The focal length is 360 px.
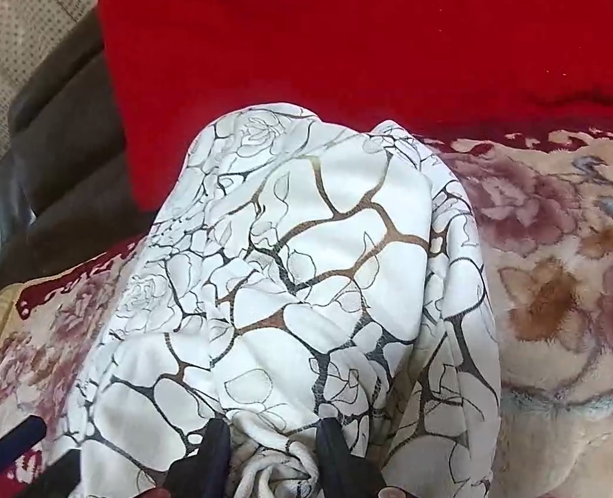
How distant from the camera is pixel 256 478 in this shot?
0.091m

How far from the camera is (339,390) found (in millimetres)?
117

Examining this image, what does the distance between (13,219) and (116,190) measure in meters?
0.590

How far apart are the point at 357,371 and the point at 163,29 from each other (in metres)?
0.625

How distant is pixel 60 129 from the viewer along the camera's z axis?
0.637 m

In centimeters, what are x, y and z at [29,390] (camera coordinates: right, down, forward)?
(-38.0, 17.2, 36.5)

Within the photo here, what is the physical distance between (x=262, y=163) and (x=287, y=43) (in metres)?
0.348

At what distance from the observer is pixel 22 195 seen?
80.6cm

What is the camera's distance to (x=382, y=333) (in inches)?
5.15

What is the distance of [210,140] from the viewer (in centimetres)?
26.0

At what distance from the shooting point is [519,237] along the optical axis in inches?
8.43

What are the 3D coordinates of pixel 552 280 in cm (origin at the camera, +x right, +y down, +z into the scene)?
(14.6, 0.9, 18.1)

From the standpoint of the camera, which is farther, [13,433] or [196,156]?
[196,156]

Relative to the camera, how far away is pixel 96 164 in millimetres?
630

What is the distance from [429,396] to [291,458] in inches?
2.07

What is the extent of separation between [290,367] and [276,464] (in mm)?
34

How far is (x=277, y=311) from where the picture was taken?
0.449ft

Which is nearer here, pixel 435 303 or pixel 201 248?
pixel 435 303

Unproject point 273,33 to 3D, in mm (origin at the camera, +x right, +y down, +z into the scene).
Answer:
(-37, -317, 462)

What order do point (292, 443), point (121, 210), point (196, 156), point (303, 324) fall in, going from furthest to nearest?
point (121, 210) > point (196, 156) > point (303, 324) > point (292, 443)

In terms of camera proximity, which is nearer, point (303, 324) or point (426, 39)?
point (303, 324)

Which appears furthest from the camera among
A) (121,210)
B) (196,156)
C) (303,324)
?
(121,210)

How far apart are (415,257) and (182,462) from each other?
115 millimetres
